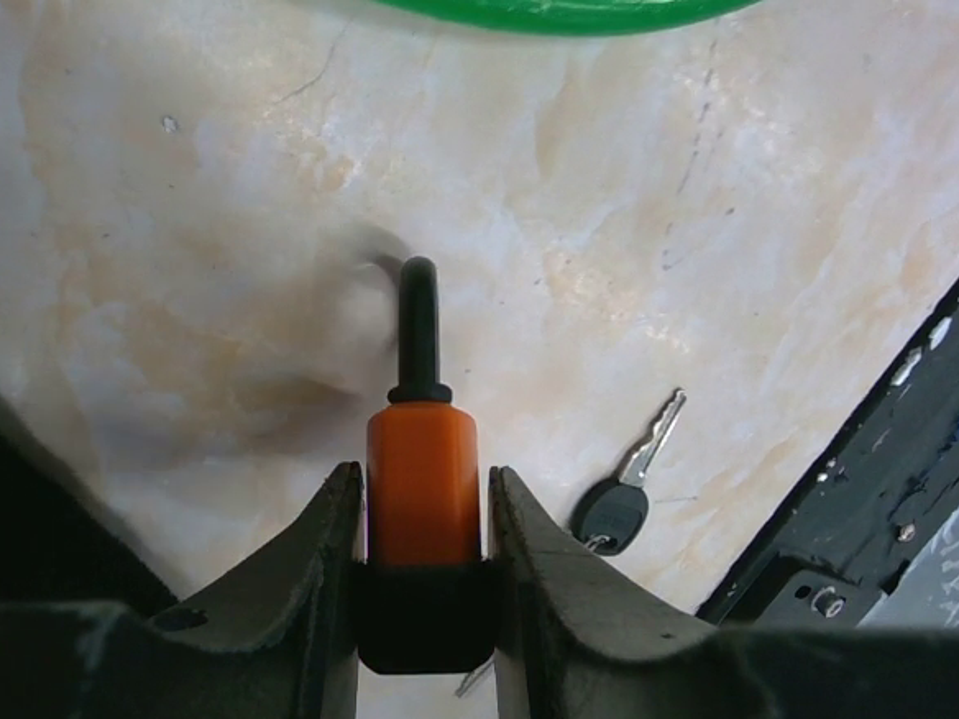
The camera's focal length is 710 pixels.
How far is the key at (x=614, y=504) from me, looking through this camera?
A. 21.0 cm
B. 44.9 cm
Answer: A
How big is the sideways gap from the hand to the key at (x=614, y=504), and which way?
A. left by 5.4 cm
B. right by 5.4 cm
Answer: B
